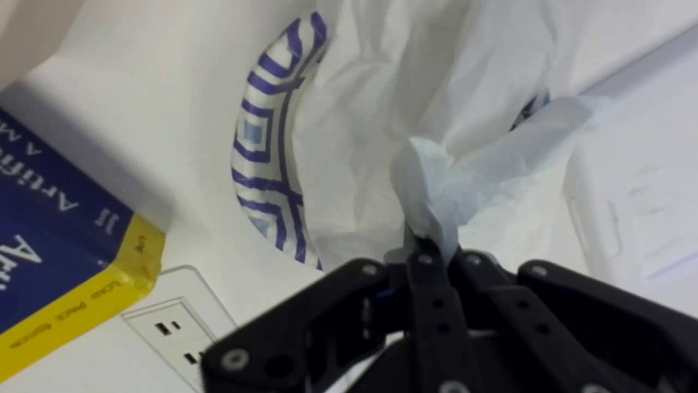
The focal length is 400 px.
nearer the camera? the socket strip at 171,331 or point 102,286
=> Point 102,286, I think.
Judging by depth only, is point 222,375 nearer to the viewer than point 111,350? (Y/N)
=> Y.
Is the gap between the camera and point 608,376 smaller than 10cm? (Y/N)
=> Y.
What's the depth of point 416,281 in this frame? Report lengths in cm.
=> About 11.4cm.
Can you tell me whether point 173,79 or point 602,96 is closer to the camera?
=> Point 173,79 is nearer the lens.
